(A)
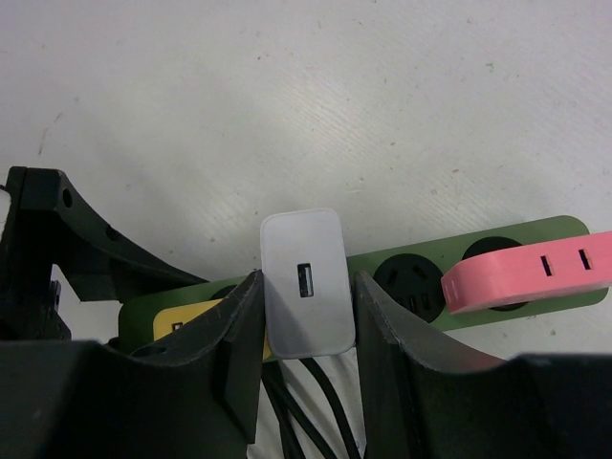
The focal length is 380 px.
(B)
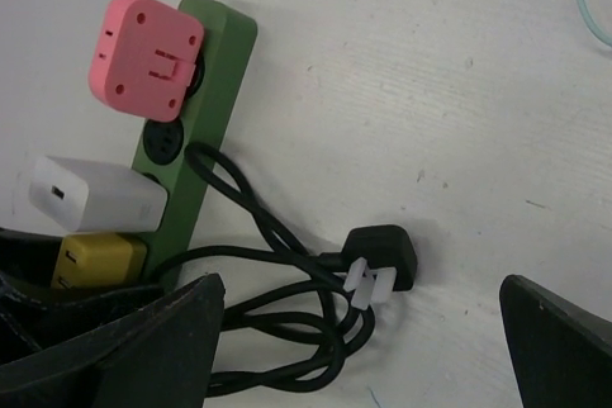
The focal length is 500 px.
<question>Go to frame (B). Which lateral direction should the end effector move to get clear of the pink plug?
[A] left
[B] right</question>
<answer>B</answer>
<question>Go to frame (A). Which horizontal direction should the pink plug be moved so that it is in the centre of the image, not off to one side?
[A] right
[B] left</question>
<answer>B</answer>
